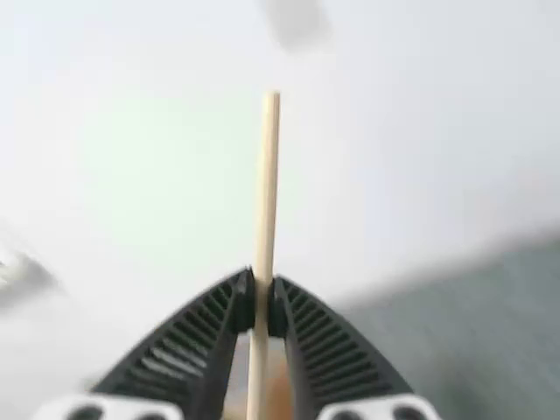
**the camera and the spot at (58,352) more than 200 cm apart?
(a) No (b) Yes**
(a)

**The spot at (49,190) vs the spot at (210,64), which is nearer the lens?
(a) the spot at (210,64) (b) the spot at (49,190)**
(a)

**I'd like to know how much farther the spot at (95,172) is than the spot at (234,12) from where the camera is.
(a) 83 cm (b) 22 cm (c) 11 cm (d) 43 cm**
(c)

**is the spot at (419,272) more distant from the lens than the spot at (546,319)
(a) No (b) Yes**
(b)

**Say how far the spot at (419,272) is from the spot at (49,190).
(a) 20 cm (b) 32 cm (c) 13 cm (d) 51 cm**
(d)

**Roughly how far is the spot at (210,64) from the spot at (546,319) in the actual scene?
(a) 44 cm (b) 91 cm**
(a)

